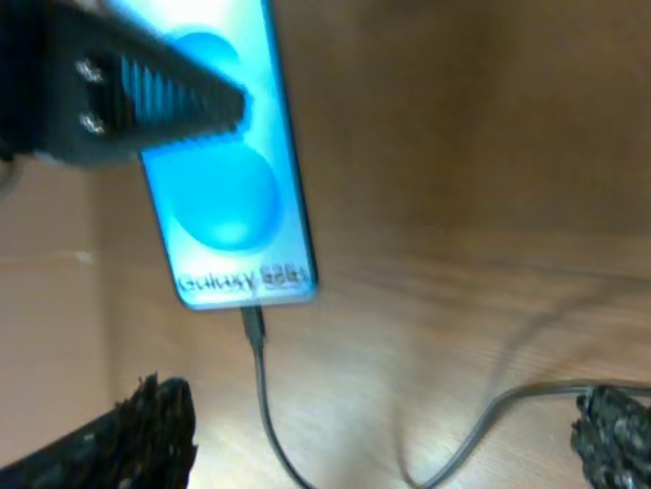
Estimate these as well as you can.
> Which direction, left or right, aligns the end effector with the phone? Tell me briefly.
I'd say left.
> Along the approach vector, what's the offset from the TCP to the phone? Tell me briefly.
About 12.8 cm along the axis.
> Teleop question: on the wrist feed, do I drive up or down to aim at the phone? Tell me briefly.
In the picture, up.
